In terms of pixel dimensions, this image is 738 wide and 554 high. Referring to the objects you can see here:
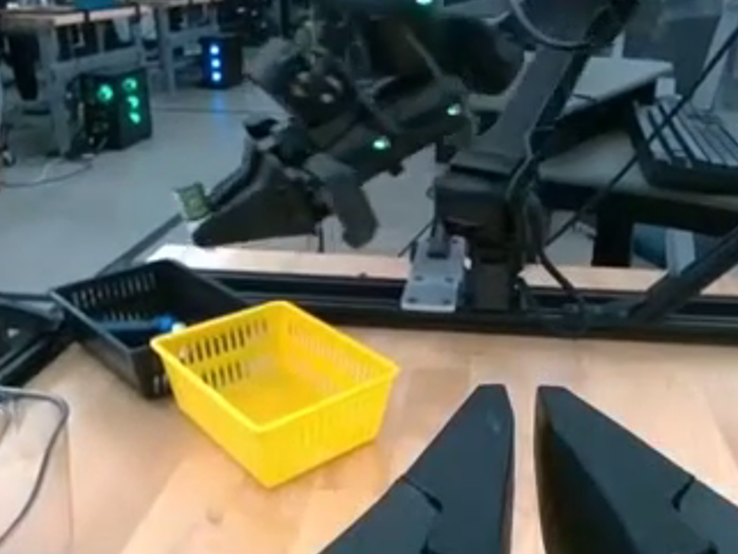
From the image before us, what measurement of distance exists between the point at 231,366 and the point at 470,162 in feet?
0.869

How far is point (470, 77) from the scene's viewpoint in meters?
0.537

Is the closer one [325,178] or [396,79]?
[325,178]

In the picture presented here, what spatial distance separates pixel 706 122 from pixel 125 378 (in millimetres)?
893

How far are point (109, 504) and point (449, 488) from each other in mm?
455

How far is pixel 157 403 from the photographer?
23.08 inches

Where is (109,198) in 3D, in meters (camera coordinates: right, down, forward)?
(-1.363, -0.415, 4.118)

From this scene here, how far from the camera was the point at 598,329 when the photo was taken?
664 mm

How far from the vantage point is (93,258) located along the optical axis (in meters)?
3.296

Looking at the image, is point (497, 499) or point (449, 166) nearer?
point (497, 499)

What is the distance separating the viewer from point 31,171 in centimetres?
460.6

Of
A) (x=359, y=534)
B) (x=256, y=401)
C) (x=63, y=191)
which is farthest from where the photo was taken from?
(x=63, y=191)

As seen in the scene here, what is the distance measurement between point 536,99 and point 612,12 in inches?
4.29

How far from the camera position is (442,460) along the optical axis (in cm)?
7.9

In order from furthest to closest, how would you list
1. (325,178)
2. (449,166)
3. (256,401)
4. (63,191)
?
(63,191) > (449,166) > (256,401) > (325,178)

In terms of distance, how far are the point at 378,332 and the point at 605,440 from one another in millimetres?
608

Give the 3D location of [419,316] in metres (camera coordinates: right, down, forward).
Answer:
(0.048, 0.036, 0.686)

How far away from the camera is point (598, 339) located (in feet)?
2.175

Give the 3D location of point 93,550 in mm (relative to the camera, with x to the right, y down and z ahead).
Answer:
(-156, 156, 440)

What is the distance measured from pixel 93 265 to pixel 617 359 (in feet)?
9.571

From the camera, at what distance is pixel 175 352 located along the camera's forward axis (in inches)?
22.17

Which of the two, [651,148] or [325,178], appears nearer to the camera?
[325,178]

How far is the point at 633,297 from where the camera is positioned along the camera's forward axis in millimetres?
678
